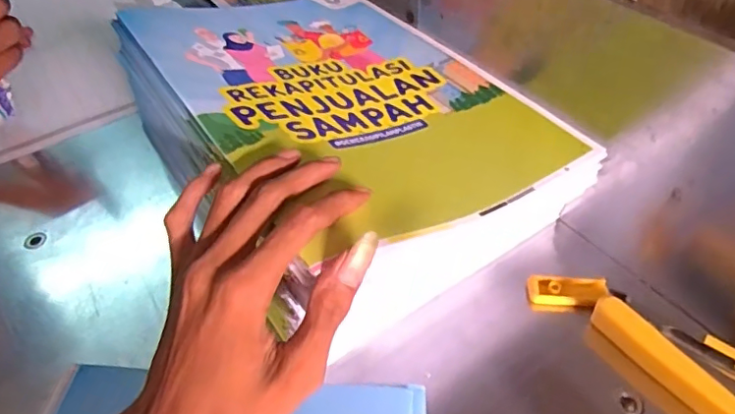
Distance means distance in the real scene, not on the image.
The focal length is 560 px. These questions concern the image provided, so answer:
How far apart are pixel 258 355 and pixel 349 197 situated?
8.7 centimetres

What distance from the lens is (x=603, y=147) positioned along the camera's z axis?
14.54 inches

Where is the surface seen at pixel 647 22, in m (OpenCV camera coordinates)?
(0.152, -0.101, 0.305)

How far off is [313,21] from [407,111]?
0.504ft

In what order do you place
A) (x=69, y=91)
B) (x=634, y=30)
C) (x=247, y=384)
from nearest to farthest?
(x=247, y=384), (x=634, y=30), (x=69, y=91)

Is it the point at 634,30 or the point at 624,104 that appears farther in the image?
the point at 624,104

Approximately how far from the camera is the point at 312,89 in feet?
1.329

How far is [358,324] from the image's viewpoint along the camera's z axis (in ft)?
1.214

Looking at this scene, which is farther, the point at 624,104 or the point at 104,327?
the point at 104,327

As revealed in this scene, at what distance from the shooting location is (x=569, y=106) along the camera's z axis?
38.8 centimetres

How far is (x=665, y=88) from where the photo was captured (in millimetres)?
324

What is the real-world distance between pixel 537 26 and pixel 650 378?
9.22 inches

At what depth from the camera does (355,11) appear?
511mm

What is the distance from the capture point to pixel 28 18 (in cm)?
72.9

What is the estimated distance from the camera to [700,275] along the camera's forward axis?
0.388 meters

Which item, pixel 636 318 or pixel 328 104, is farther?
pixel 328 104

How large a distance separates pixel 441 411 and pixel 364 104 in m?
0.237

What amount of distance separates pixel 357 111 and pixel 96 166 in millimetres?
293

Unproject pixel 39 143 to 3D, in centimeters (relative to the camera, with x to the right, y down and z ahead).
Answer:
(-33.3, -6.5, 55.7)

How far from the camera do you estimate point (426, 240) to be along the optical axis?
0.379m

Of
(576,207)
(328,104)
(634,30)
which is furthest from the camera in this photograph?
(576,207)

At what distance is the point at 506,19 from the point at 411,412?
27.2cm

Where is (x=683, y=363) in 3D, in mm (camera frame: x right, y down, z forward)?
(183, 90, 333)
